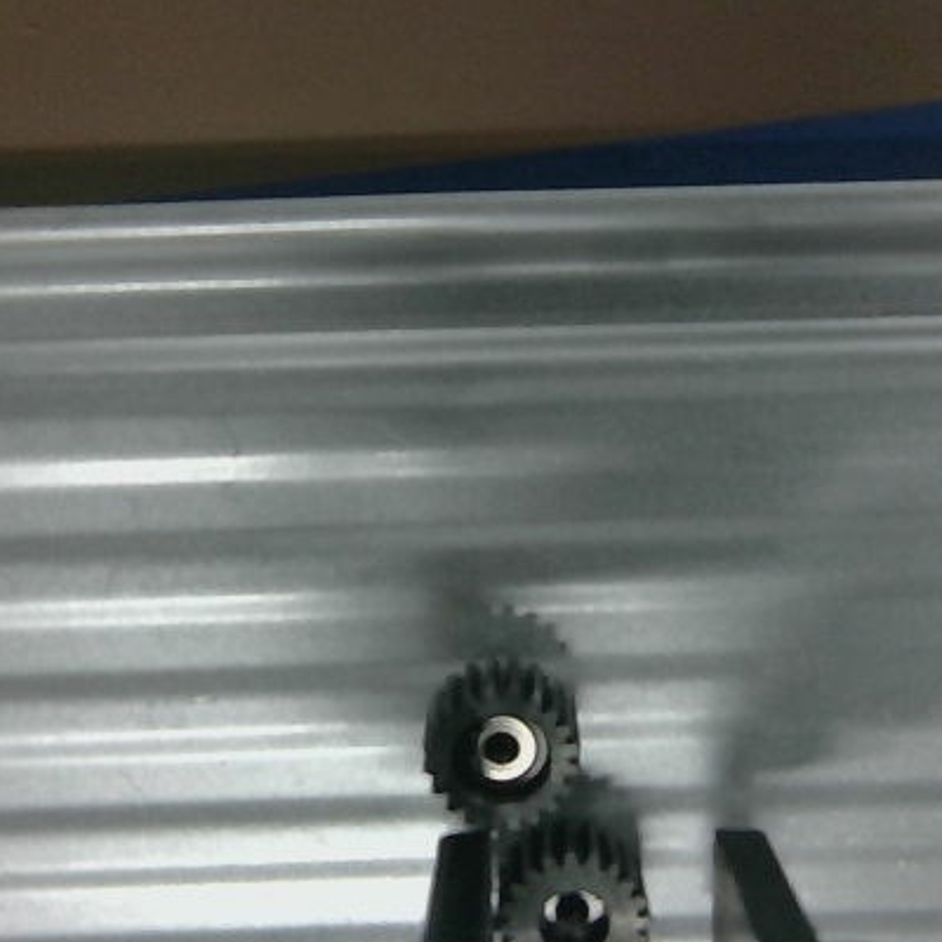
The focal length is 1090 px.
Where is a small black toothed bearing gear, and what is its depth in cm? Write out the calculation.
Location: (500, 731)
Edges: (501, 658), (501, 827)
Apparent size = 827 − 658 = 169 px
Physical size ≈ 2.3 cm
Depth = focal length × physical size / apparent size = 1090 × 2.3 / 169 = 14.8 cm
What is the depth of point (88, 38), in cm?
14.5
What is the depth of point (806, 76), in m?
0.146
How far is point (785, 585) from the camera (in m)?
0.154
